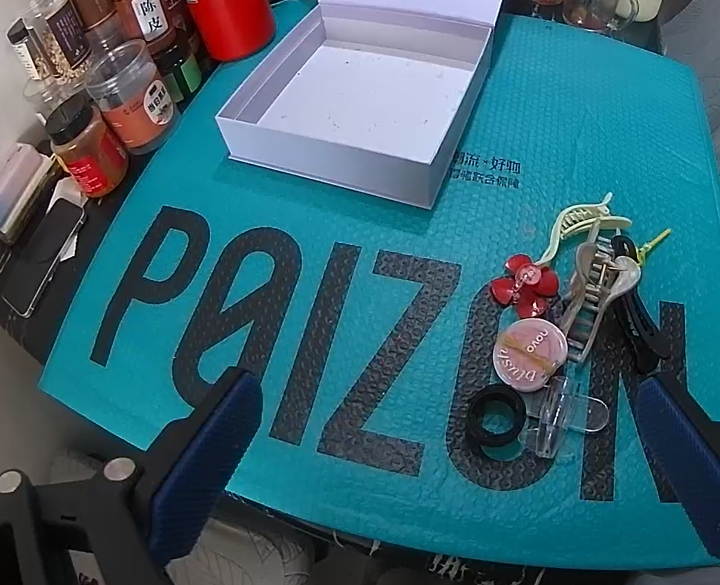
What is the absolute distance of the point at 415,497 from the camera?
11.41 inches

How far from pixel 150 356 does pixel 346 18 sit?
43.5cm

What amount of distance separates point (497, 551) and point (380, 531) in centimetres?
8.0

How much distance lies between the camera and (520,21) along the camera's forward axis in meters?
0.49

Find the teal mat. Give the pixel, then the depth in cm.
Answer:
(314, 257), 38.8 cm

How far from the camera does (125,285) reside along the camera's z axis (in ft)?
1.31

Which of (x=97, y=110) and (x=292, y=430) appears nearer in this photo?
(x=292, y=430)

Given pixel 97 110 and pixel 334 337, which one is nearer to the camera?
pixel 334 337

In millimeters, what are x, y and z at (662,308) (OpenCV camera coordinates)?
(249, 20, 320)

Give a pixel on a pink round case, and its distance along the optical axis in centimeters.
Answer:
(529, 353), 30.8 centimeters

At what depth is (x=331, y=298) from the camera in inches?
14.52

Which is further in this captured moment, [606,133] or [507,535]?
[606,133]

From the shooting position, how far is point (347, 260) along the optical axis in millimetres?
382

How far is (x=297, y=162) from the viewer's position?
1.347 feet

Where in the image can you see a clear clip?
(568, 414)

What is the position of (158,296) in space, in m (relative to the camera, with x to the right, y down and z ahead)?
(-0.185, 0.008, 0.389)

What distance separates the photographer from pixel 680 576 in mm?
218

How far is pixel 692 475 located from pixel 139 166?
0.55 metres

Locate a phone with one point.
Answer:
(43,257)

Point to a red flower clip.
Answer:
[523,284]

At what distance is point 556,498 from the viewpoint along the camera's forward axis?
0.27 m

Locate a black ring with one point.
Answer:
(496, 422)

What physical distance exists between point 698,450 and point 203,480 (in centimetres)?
10.2
